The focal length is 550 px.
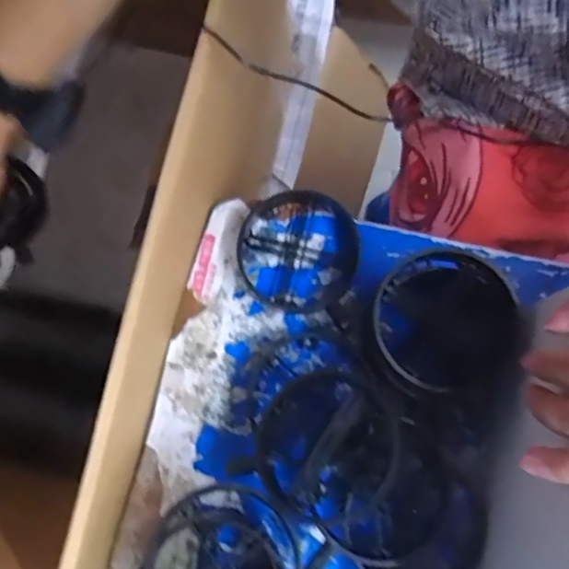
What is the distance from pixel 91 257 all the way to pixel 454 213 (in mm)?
614

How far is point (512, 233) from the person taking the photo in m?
0.496

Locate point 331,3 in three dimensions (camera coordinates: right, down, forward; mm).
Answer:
(74, -438, 849)

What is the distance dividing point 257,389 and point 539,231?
296mm

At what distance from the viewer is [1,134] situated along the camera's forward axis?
52.2 cm

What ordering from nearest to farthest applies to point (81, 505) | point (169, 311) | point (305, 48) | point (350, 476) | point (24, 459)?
1. point (81, 505)
2. point (350, 476)
3. point (169, 311)
4. point (24, 459)
5. point (305, 48)

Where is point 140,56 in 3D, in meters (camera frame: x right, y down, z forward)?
(-0.237, -0.374, 0.896)

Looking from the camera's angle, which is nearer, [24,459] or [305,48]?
[24,459]

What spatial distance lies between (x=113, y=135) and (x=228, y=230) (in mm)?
538

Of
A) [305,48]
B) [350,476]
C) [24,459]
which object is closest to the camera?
[350,476]

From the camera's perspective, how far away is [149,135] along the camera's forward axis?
937 mm

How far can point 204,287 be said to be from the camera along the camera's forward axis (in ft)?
1.506

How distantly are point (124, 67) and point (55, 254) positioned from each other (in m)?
0.323

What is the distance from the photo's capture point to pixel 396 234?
46.3 centimetres

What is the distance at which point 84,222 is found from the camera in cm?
89.1

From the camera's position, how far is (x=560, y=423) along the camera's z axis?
270 mm

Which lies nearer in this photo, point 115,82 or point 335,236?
point 335,236

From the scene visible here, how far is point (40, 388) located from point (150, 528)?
36.3 centimetres

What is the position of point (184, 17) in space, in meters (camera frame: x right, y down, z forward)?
(-0.150, -0.401, 0.818)

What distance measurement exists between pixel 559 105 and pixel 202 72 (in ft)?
0.924

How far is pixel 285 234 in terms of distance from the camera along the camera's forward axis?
0.464 metres

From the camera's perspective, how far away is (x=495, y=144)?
49.9 cm

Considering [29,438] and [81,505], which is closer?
[81,505]
